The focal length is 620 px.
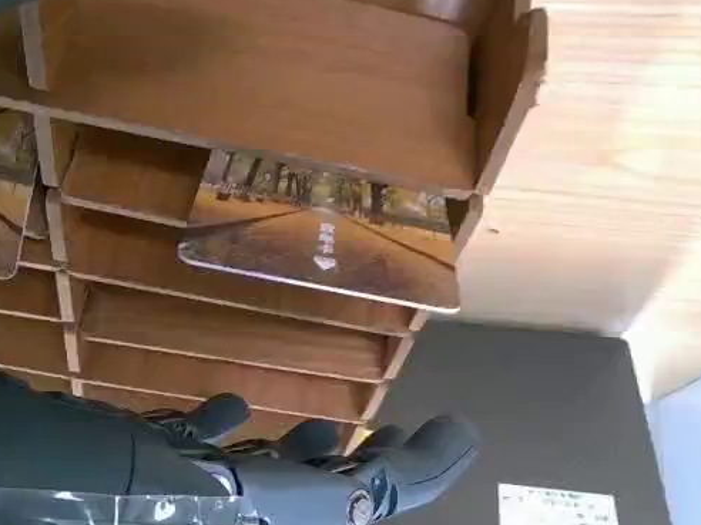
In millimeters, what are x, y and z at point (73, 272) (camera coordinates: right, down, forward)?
(-76, 3, 164)

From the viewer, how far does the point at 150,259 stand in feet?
0.559

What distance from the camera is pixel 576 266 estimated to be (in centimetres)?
36.4

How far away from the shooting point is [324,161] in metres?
0.137

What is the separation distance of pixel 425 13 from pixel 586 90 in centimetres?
9.1

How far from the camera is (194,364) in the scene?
20.7 centimetres

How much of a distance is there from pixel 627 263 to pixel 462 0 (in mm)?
244

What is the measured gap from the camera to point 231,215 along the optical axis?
121 millimetres

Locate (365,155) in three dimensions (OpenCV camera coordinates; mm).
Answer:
(3, -24, 140)

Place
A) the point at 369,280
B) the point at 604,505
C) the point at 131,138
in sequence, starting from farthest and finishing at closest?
the point at 604,505 > the point at 131,138 > the point at 369,280

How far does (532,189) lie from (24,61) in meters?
0.225

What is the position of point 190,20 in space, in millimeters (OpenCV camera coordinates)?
(-38, -58, 147)

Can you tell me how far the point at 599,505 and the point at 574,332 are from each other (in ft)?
0.440

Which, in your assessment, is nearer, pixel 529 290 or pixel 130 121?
pixel 130 121

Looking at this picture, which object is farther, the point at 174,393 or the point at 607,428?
the point at 607,428

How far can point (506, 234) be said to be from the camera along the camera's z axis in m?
0.337

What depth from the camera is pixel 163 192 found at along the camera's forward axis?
0.502 feet

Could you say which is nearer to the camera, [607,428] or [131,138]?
[131,138]

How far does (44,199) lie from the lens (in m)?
0.157

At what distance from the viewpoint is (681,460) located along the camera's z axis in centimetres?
53.1

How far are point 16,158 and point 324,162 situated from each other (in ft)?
0.257

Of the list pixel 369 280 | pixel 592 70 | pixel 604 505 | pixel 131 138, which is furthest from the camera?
pixel 604 505

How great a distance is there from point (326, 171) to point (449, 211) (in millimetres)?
33
